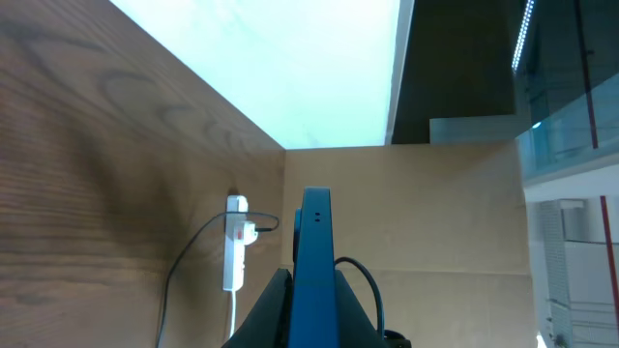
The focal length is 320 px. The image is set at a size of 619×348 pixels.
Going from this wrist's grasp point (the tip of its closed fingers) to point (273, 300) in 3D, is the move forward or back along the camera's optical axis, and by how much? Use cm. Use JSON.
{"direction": "back", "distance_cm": 2.4}

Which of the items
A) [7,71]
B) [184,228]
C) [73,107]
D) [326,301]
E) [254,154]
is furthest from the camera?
[254,154]

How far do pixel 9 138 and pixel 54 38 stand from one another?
0.12 metres

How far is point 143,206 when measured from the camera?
44.4 centimetres

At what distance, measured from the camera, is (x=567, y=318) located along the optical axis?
2.63 m

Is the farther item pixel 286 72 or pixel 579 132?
pixel 579 132

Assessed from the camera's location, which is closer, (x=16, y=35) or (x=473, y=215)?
(x=16, y=35)

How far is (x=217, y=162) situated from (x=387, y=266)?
0.64m

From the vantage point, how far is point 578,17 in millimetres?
2653

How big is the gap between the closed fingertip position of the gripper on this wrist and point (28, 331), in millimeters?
351

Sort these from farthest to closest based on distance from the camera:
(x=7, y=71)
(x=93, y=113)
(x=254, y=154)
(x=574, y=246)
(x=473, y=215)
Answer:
(x=574, y=246) → (x=473, y=215) → (x=254, y=154) → (x=93, y=113) → (x=7, y=71)

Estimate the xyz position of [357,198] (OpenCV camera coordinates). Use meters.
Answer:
(0.153, 0.082, 1.061)

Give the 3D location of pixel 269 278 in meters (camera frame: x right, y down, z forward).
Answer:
(-0.131, 0.321, 0.966)

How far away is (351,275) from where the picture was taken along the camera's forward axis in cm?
102.6

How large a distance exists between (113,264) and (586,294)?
3.43 m

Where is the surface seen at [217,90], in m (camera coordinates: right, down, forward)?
(-0.196, -0.174, 0.649)

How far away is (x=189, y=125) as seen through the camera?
0.56 meters

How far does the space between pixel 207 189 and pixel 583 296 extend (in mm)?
3274

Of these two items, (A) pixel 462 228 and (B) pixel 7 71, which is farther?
(A) pixel 462 228

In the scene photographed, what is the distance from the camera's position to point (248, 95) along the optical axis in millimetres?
673

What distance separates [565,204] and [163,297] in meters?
3.53

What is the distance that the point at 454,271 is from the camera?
3.131 ft

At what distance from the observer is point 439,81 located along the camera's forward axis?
3.915 ft

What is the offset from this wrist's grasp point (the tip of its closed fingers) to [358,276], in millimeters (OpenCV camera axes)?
(152, 300, 925)

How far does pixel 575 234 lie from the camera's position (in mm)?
2763

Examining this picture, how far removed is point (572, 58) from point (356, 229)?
2.88 meters

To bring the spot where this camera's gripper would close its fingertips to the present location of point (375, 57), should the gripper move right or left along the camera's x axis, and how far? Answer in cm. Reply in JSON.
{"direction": "right", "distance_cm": 10.5}
